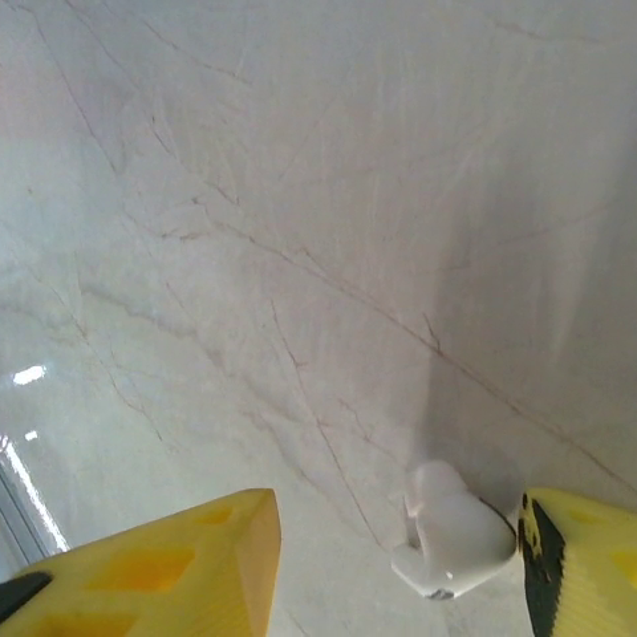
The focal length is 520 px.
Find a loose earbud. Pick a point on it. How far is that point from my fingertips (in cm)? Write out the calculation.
Where the fingertips would meet: pixel (398, 517), depth ~ 9.3 cm
Loose earbud: pixel (453, 534), depth ~ 9.9 cm
Forward = object depth - fingertip depth = 9.9 - 9.3 = 0.6 cm
Right of the fingertips ~ 1.0 cm
Down from the fingertips ~ 0.5 cm
Distance = sqrt(forward**2 + right**2 + down**2) = sqrt(0.6**2 + 1.0**2 + 0.5**2) = 1.3 cm
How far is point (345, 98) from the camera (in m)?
0.098
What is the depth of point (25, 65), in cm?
16.8
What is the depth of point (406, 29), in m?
0.087
